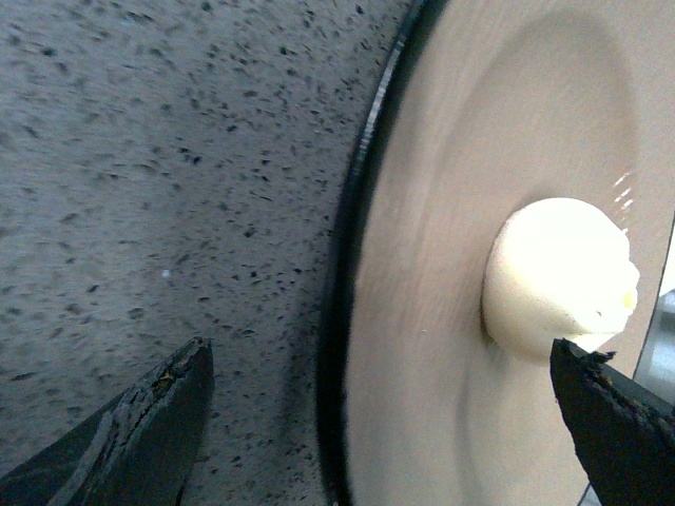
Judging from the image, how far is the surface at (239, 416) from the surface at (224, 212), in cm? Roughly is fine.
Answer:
6 cm
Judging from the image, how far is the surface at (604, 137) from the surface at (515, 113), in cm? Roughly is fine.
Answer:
6 cm
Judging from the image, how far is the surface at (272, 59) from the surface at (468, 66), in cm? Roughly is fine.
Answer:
5 cm
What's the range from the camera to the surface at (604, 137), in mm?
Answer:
172 mm
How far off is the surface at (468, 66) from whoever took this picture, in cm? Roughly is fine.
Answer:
8 cm
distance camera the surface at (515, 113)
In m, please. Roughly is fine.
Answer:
0.14 m
